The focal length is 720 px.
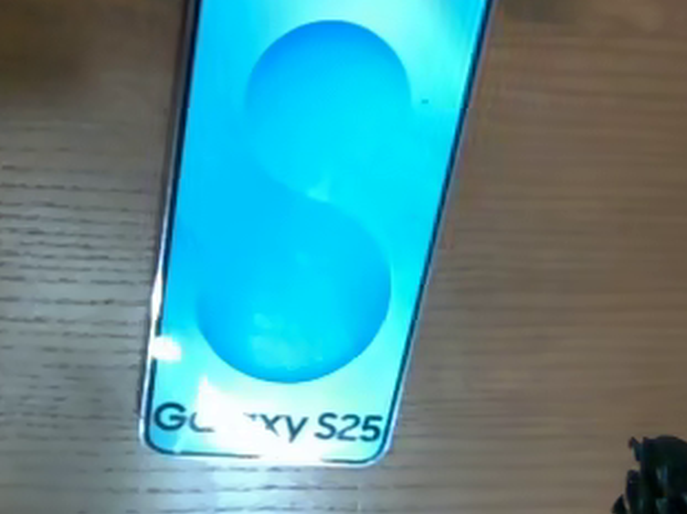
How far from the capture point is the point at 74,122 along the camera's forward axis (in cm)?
16.4

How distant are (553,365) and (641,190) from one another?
0.058 m

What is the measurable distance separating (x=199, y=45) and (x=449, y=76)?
60mm

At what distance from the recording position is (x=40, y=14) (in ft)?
0.503

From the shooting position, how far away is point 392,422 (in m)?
0.207

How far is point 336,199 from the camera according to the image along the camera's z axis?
7.00 inches

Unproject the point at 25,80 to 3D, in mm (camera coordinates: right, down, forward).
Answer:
(-73, -41, 158)

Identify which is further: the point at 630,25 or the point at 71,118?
the point at 630,25

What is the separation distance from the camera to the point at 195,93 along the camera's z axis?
16.1 cm

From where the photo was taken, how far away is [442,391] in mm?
219

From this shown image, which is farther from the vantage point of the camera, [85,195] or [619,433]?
[619,433]

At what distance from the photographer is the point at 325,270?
0.184 m

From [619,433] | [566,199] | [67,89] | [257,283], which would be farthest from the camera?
[619,433]

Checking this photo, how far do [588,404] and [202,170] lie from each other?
0.145m

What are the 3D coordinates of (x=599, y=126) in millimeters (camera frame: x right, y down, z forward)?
(69, -36, 199)

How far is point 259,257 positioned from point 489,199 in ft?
0.215

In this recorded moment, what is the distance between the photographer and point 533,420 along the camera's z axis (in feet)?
0.759

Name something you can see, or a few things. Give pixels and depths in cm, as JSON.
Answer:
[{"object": "phone", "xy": [310, 181], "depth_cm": 17.5}]
